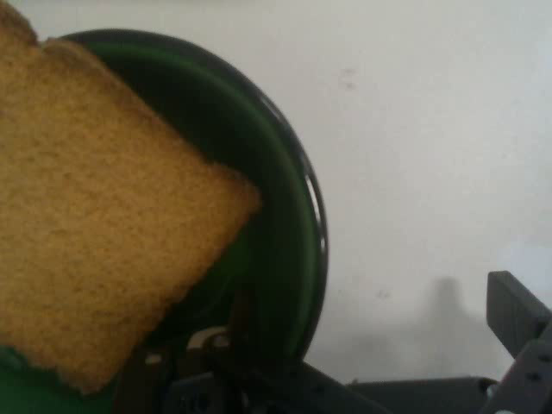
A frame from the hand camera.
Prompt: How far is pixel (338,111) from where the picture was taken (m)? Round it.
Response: around 0.24 m

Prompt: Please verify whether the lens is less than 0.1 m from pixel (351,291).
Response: no

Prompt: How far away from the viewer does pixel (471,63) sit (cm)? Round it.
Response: around 23 cm

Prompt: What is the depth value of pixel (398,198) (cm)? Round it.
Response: around 23 cm

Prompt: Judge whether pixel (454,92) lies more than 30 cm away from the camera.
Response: no

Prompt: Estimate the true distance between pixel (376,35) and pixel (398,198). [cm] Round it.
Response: around 7 cm

